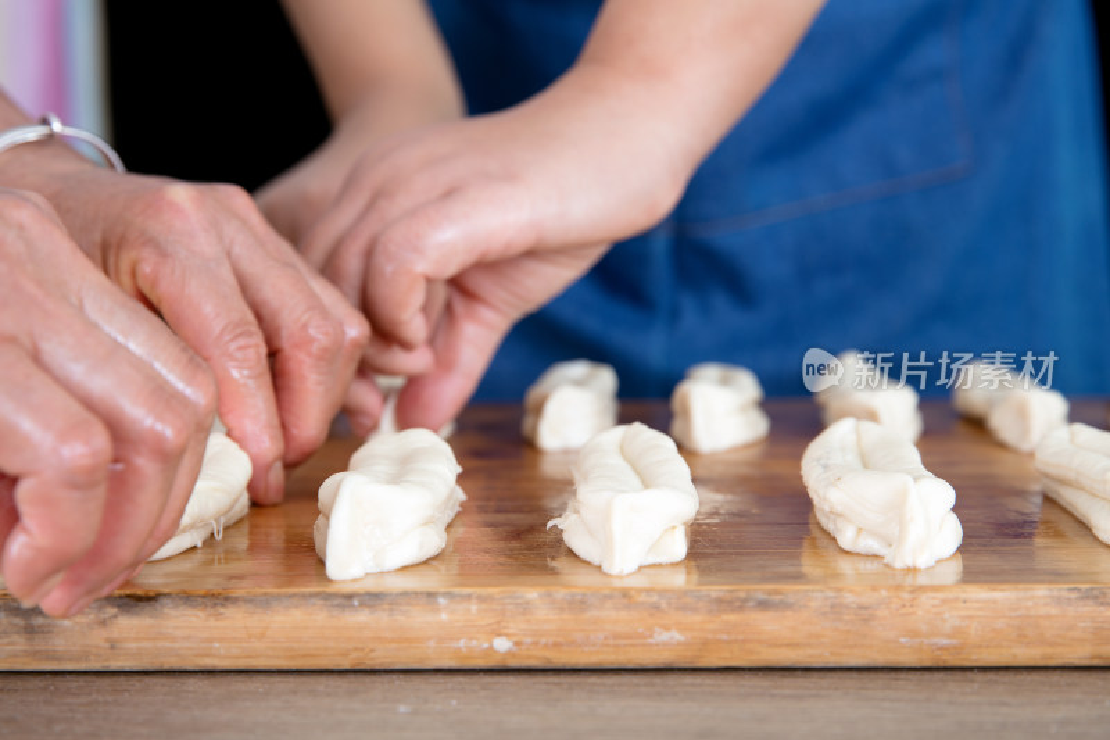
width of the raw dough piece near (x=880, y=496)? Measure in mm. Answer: 44 millimetres, roughly.
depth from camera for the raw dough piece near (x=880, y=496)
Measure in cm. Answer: The raw dough piece near (x=880, y=496) sits about 57.1 centimetres away.
